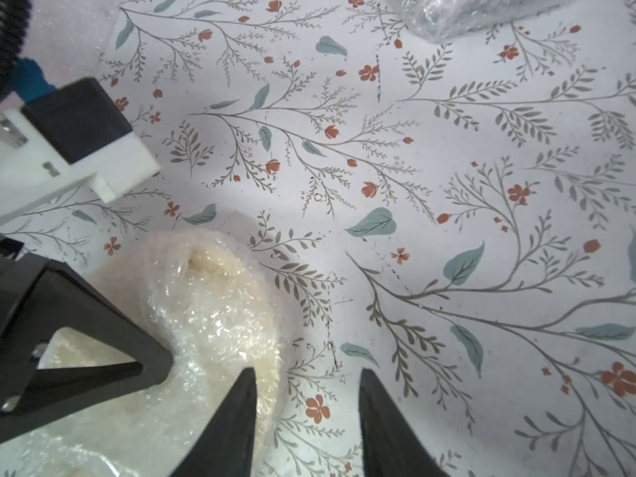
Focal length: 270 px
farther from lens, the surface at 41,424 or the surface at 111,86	surface at 111,86
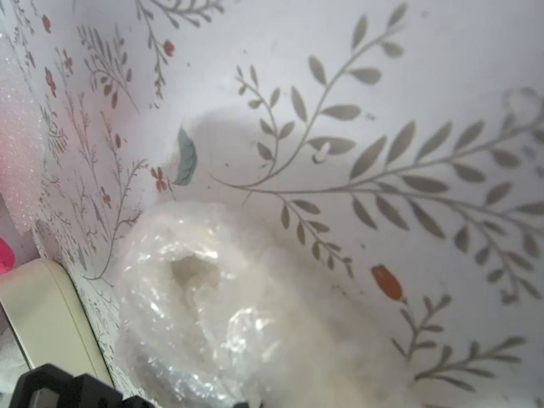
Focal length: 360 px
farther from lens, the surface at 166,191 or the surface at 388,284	surface at 166,191
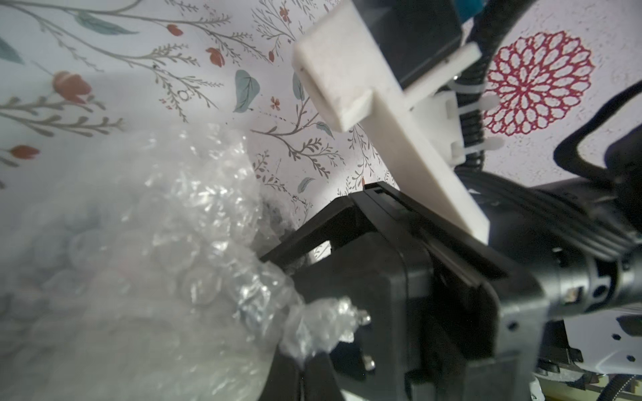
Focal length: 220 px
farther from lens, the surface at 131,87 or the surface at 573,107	surface at 573,107
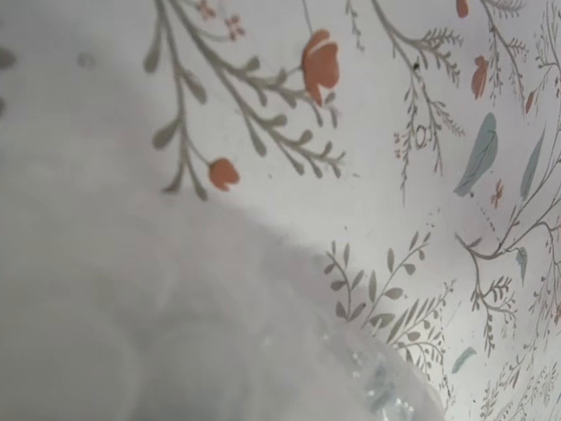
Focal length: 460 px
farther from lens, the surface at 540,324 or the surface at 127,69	surface at 540,324
